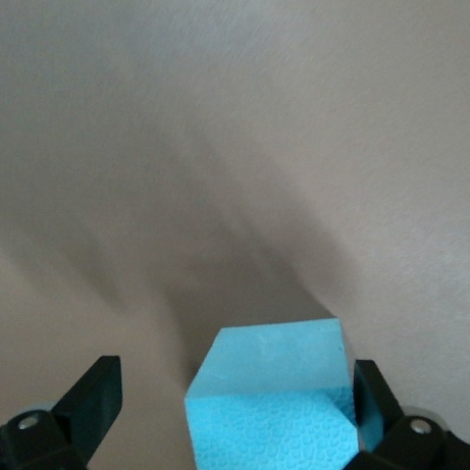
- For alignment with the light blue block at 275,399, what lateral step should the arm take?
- right 0.6 in
